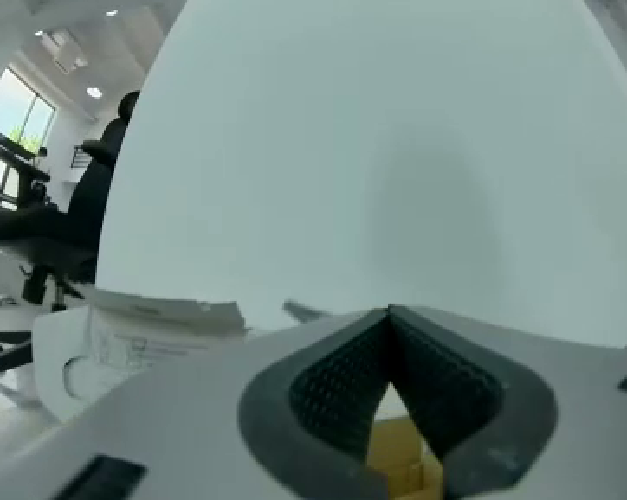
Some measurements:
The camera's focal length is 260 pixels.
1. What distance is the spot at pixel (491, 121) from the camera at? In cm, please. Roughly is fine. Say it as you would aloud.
Thirty-seven centimetres.
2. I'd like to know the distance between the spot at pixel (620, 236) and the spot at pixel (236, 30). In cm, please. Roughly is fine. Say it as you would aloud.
One hundred centimetres.
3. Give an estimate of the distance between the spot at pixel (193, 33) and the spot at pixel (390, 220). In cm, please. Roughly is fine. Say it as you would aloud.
Fifty-two centimetres.
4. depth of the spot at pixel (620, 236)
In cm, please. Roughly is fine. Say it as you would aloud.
Thirty-seven centimetres.
